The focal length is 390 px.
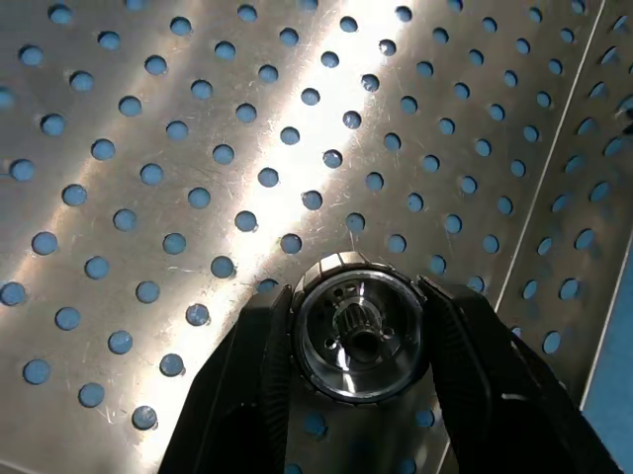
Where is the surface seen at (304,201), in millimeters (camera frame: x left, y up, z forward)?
(4, 12, 127)

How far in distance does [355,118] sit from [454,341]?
8.5cm

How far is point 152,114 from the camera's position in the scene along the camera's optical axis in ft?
0.402

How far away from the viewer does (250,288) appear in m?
0.119

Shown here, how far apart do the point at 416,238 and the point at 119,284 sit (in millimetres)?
94

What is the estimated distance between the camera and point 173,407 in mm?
109

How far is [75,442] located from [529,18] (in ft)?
0.700

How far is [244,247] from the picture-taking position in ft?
0.397

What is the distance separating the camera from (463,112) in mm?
141

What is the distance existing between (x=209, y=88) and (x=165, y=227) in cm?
4.8

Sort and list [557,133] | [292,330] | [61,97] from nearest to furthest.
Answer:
[292,330]
[61,97]
[557,133]

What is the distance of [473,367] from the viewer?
0.225 ft

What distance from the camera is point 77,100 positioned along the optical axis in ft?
0.391

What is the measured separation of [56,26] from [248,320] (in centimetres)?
11.5

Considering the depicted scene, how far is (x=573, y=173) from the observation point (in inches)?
5.65

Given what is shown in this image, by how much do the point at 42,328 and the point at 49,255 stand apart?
2.1cm

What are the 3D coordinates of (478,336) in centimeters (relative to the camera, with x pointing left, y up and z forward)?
(-3.0, -1.8, 7.3)

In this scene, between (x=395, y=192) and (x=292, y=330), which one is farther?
(x=395, y=192)

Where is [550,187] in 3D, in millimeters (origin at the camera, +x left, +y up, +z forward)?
(-85, 19, 141)

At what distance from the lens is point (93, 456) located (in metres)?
0.104

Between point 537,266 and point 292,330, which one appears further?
point 537,266

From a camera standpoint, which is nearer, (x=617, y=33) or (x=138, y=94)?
(x=138, y=94)

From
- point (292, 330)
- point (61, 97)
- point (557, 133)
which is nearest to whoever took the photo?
point (292, 330)
